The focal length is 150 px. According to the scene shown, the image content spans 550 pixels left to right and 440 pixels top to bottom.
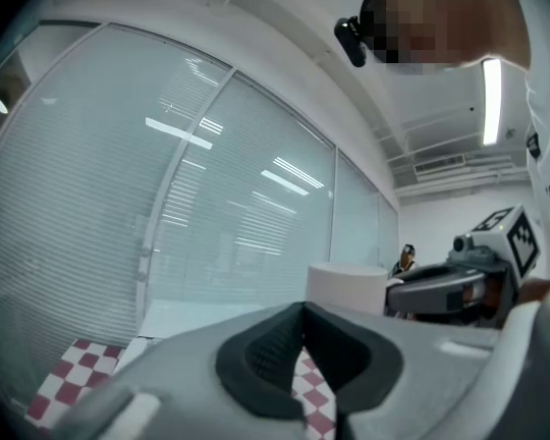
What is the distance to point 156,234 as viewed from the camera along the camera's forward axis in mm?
597

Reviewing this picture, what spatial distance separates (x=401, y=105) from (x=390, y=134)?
69.8 centimetres

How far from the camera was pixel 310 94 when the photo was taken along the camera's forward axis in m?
1.422

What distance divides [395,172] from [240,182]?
367.7cm

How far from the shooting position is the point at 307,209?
1.162 meters

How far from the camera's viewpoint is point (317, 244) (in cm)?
117.9

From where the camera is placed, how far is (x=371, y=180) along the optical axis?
1.976m

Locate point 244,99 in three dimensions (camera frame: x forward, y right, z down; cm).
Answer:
(96.2, -23.5, -86.9)

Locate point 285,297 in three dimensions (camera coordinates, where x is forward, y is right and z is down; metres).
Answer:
(0.945, 0.063, 0.517)

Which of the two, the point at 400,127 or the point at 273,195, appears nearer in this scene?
the point at 273,195

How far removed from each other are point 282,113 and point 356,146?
1.296m

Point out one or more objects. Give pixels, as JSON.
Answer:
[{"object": "cup", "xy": [344, 283]}]

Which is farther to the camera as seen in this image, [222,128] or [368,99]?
[368,99]

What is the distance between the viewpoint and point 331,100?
1664mm

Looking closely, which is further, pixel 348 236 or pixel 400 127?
pixel 400 127

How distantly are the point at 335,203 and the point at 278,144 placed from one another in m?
0.746

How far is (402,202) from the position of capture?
278.9 cm

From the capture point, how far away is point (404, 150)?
7.469 ft
